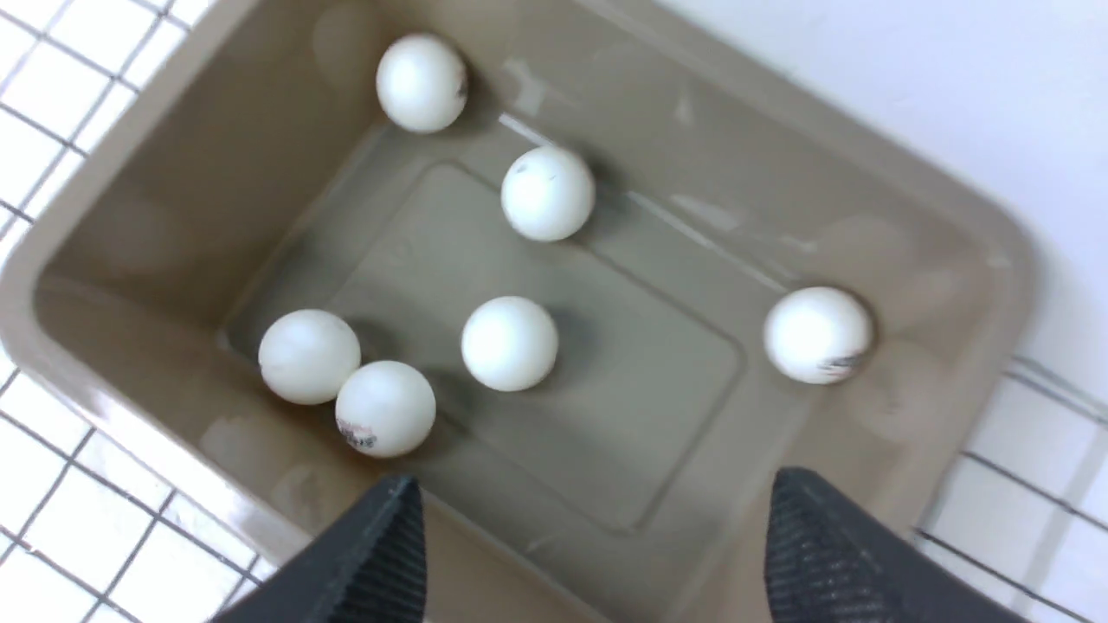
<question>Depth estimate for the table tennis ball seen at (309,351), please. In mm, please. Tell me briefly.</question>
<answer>Looking through the camera, the table tennis ball seen at (309,351) is about 280 millimetres away.</answer>
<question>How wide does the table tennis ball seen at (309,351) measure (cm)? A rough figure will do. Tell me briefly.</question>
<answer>In reality, the table tennis ball seen at (309,351) is 3 centimetres wide.</answer>
